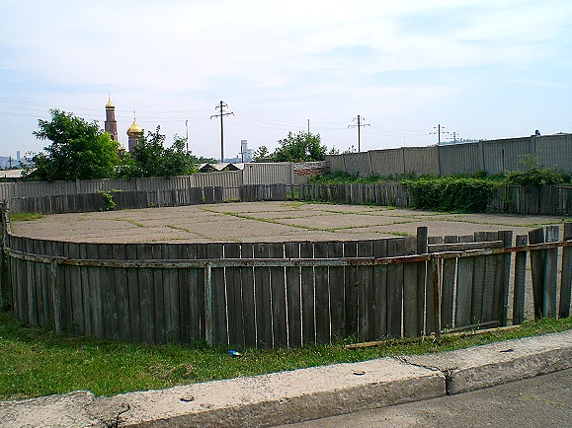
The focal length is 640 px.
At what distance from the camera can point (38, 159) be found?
41843mm

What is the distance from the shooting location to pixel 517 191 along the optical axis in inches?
1073

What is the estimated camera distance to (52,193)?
41.2 metres

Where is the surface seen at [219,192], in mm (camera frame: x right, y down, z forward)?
(-4301, -1380, 41867)

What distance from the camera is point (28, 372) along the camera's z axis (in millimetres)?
5973

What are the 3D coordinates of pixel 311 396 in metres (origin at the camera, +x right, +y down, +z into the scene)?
(0.19, 1.37, 4.82)

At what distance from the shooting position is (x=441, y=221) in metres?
25.3

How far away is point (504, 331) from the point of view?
721 centimetres

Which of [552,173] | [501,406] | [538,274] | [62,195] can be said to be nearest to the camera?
[501,406]

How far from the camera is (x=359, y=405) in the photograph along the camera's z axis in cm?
496

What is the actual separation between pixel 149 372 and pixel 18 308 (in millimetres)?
4416

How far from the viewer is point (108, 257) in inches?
301

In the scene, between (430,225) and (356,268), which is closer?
(356,268)

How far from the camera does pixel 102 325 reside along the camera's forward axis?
770cm

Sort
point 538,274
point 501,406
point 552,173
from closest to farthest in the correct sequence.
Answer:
1. point 501,406
2. point 538,274
3. point 552,173

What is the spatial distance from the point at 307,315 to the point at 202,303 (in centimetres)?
119

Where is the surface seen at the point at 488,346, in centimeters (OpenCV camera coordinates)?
(192, 126, 612)

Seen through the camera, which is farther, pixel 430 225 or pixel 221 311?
pixel 430 225

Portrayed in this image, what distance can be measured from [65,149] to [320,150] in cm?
2402

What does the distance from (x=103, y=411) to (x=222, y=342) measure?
2579mm

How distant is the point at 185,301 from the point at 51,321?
232 cm

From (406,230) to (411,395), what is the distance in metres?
16.7

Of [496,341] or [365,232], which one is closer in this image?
[496,341]
